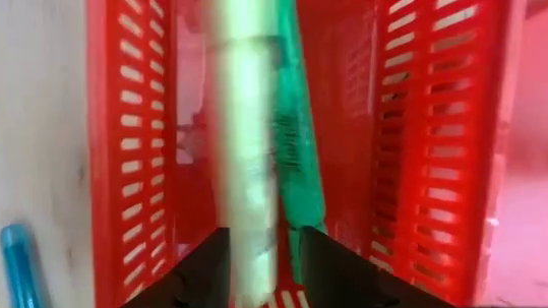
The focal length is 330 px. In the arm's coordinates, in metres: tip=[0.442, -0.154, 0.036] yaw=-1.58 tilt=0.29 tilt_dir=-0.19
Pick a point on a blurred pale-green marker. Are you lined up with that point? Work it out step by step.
Blurred pale-green marker: pixel (246, 152)
Spot straight below the gripper: (265, 232)
Offset right in the image ≈ -0.007 m
Offset up in the image ≈ 0.028 m
Image right, in the arm's axes = (cos(yaw), sin(yaw)) = (cos(-1.58), sin(-1.58)) = (-0.009, -1.000)
Image up, in the arm's axes = (-sin(yaw), cos(yaw)) = (1.000, -0.009)
Move = offset right × image right + offset up × image up = -0.007 × (-0.009, -1.000) + 0.028 × (1.000, -0.009) = (0.028, 0.007) m
New position = tip + move = (0.442, -0.154) + (0.028, 0.007) = (0.470, -0.147) m
Length of the move = √(0.028² + 0.007²) = 0.029 m
Lined up (within 0.02 m)? 0.029 ≥ 0.02, so no
